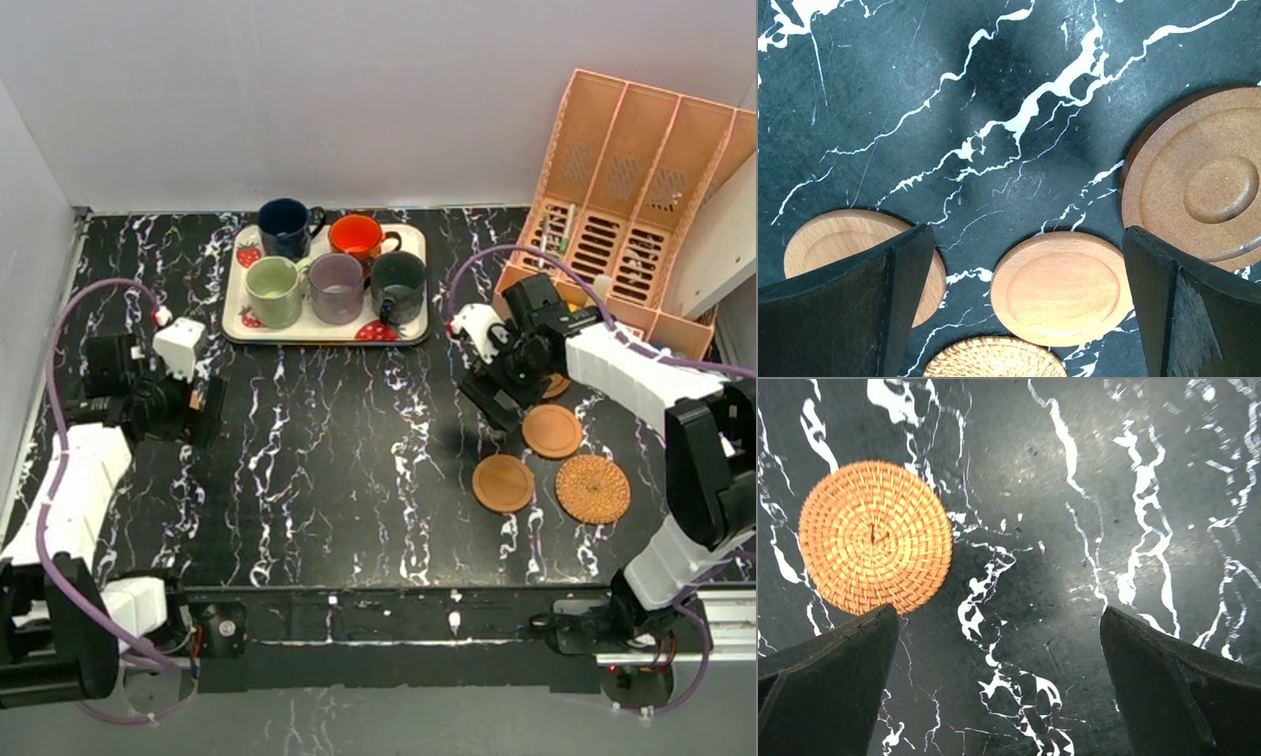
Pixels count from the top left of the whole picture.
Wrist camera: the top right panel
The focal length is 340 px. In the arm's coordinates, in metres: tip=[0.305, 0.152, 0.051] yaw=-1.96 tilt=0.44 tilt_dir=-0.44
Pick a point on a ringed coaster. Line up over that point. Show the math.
Ringed coaster: at (1229, 177)
Going straight down, the gripper lands at: (1026, 194)
Error right in the image ≈ 0.107 m
Error up in the image ≈ 0.010 m
Image right, in the arm's axes = (cos(yaw), sin(yaw)) = (cos(-1.96), sin(-1.96)) = (-0.379, -0.925)
Image up, in the arm's axes = (-sin(yaw), cos(yaw)) = (0.925, -0.379)
Move = error right × image right + error up × image up = 0.107 × (-0.379, -0.925) + 0.010 × (0.925, -0.379) = (-0.031, -0.103) m
Goal = tip + move = (0.305, 0.152) + (-0.031, -0.103) = (0.274, 0.049) m
Distance to move = √((-0.031)² + (-0.103)²) = 0.108 m
Already lined up (within 0.02 m)? 0.108 ≥ 0.02, so no
